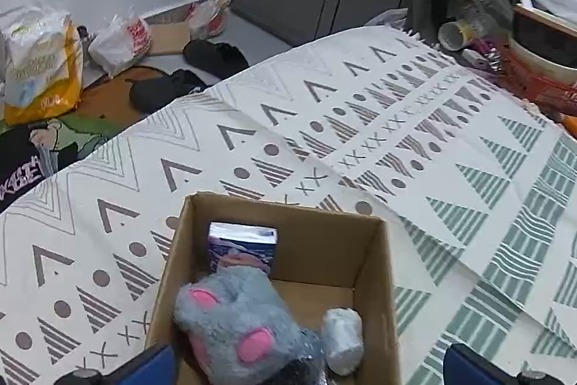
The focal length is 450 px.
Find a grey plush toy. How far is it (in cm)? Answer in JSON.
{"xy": [243, 334], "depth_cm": 27.0}
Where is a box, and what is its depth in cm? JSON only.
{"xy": [330, 257], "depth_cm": 37.1}
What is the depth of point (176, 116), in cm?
50.2
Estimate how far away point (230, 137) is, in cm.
49.0
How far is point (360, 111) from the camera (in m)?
0.567
